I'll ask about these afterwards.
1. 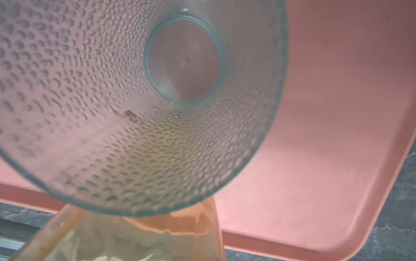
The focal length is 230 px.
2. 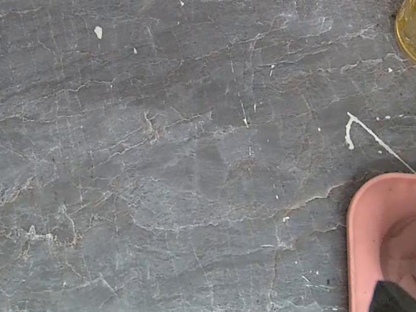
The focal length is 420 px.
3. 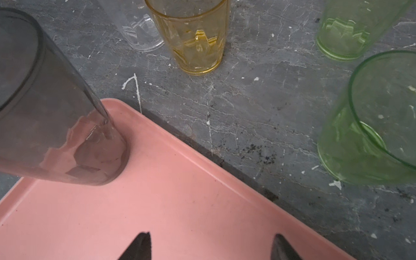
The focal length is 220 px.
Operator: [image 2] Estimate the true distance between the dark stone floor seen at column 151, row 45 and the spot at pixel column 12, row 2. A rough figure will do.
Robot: 12 centimetres.
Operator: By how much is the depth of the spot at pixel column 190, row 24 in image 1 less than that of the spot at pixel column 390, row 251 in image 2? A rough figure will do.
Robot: 14 centimetres.
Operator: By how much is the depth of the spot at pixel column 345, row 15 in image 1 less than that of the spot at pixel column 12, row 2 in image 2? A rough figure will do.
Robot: 17 centimetres.
